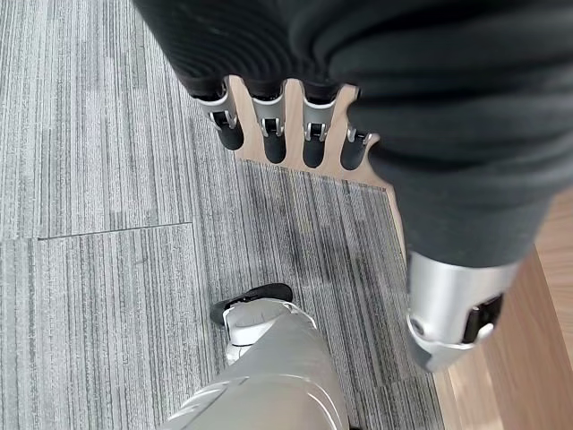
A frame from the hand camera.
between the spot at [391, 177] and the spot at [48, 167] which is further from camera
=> the spot at [48, 167]
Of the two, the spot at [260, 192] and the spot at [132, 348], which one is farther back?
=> the spot at [260, 192]
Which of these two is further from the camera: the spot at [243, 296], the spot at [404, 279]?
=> the spot at [404, 279]
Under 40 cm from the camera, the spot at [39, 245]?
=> no
